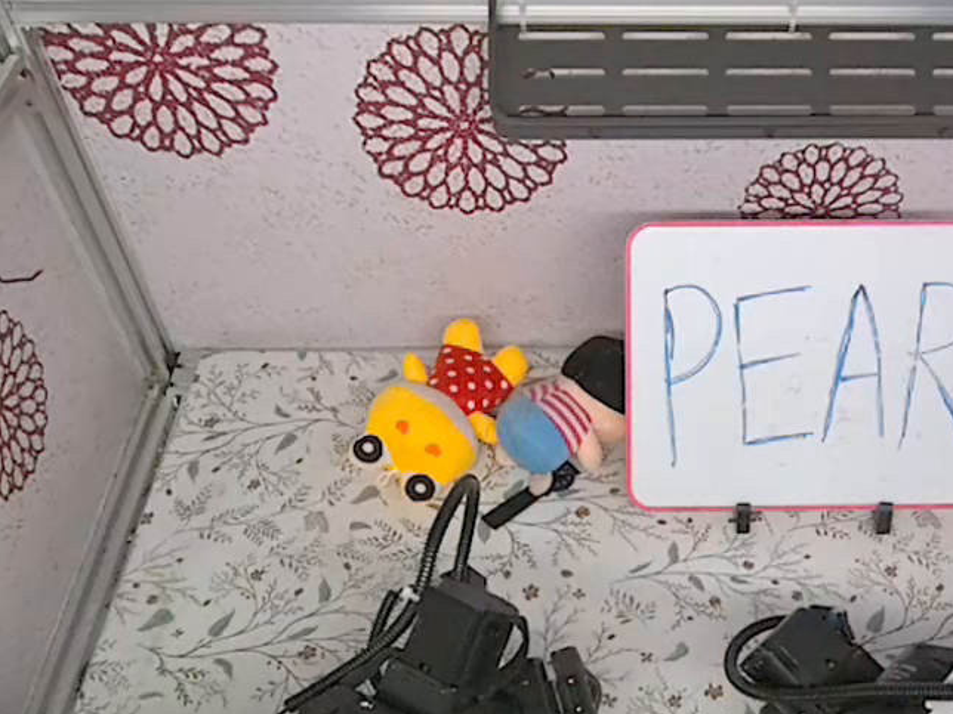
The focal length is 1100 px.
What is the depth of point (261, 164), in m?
1.09
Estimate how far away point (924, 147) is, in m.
1.09
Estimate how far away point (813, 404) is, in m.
1.05
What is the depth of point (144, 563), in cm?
106.7
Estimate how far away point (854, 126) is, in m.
0.95
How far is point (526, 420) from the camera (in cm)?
108.4
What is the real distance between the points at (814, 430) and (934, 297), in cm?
16.6
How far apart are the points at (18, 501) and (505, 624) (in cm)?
56.9
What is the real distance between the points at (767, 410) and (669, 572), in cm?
18.2
